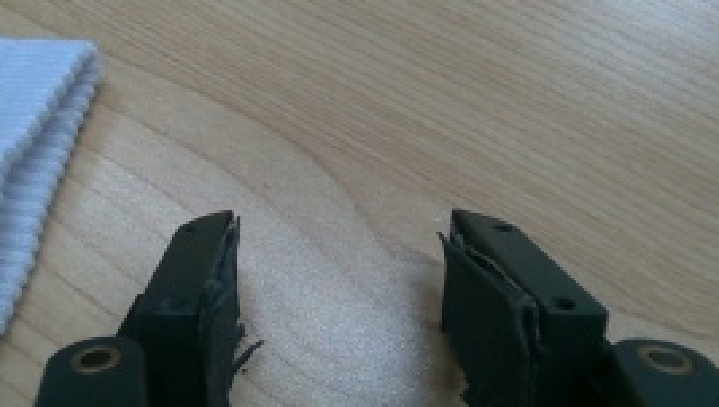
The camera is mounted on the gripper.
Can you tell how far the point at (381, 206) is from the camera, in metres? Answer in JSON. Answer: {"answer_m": 0.124}
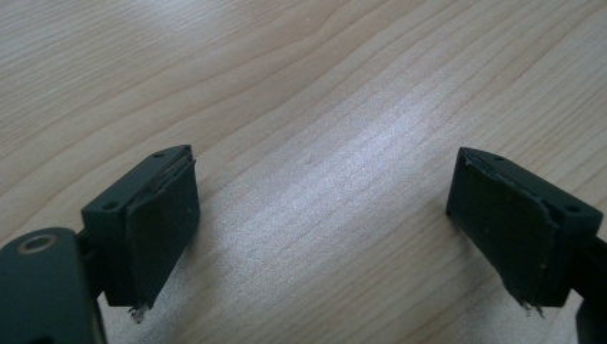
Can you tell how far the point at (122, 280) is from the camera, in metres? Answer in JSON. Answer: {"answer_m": 0.064}
